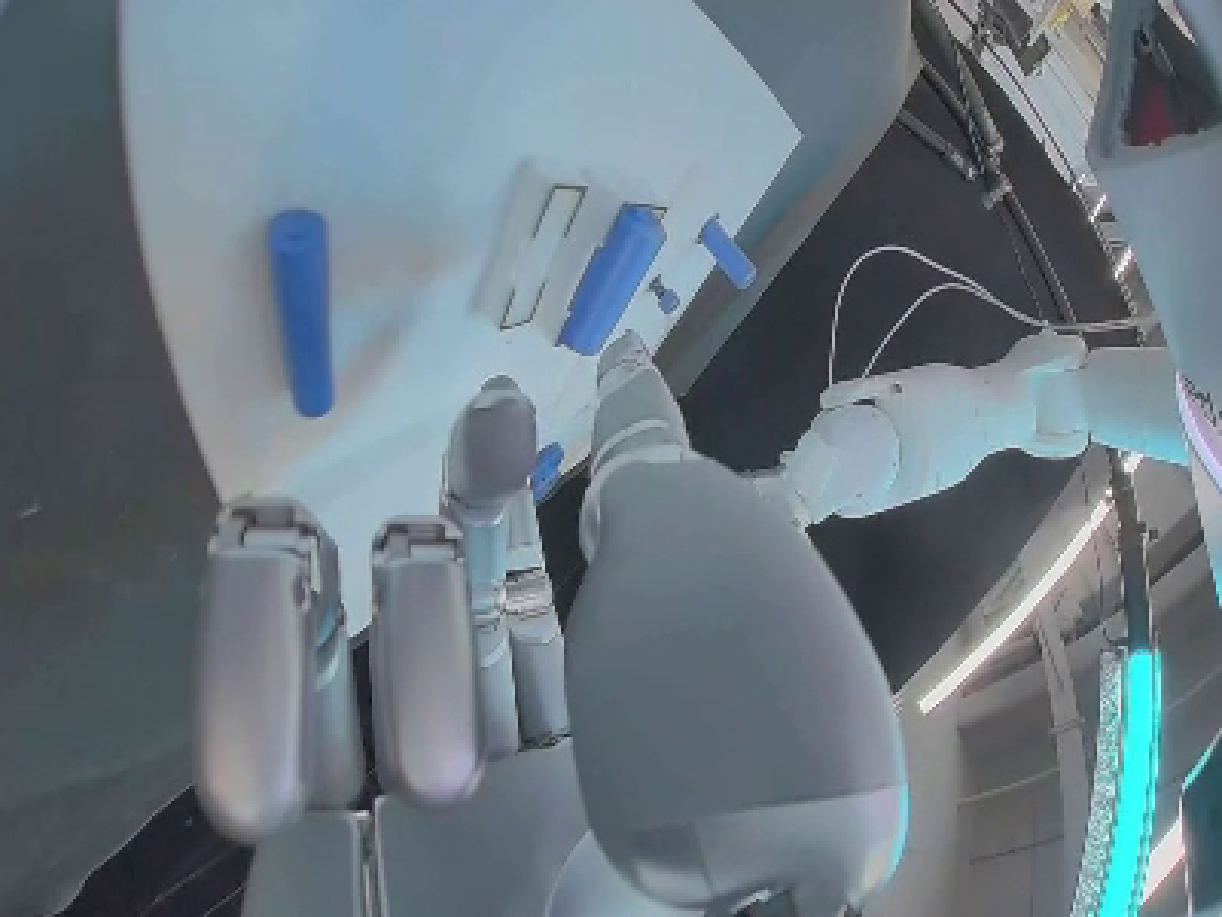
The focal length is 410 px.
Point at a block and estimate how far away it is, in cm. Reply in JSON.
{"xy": [611, 275], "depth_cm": 16.4}
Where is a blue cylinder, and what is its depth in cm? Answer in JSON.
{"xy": [300, 312], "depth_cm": 8.1}
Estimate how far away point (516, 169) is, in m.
0.12
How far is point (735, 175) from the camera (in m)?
0.23
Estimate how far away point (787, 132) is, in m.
0.24
